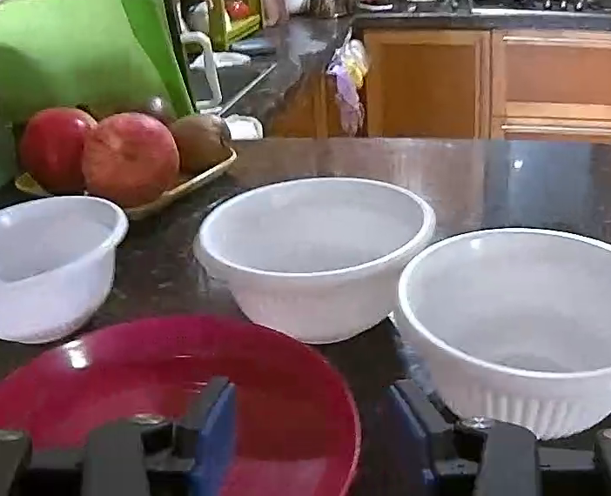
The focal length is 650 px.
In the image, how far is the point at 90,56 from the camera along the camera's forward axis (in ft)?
2.24

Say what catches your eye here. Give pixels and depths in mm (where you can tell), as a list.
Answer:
- magenta plate (158, 403)
- green dish rack (36, 46): 680 mm

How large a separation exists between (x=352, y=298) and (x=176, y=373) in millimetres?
107

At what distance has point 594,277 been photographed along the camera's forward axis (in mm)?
312

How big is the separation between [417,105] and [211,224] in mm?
2377

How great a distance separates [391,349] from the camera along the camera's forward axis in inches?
14.11

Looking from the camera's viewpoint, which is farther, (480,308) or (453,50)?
(453,50)

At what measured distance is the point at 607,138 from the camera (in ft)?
8.21

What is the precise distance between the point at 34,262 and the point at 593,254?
0.36 meters

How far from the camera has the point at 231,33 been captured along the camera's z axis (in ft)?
6.66

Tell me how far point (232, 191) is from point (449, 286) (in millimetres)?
298

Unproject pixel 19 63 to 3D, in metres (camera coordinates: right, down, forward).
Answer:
(-0.341, -0.219, 0.700)

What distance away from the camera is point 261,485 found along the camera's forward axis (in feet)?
0.90

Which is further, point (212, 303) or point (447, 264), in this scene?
point (212, 303)

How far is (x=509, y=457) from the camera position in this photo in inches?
3.19

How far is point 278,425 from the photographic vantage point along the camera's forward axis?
1.000ft

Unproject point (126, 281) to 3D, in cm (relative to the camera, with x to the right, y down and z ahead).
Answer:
(-12.8, 2.4, 45.2)

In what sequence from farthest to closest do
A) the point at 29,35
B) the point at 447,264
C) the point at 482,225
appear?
the point at 29,35, the point at 482,225, the point at 447,264
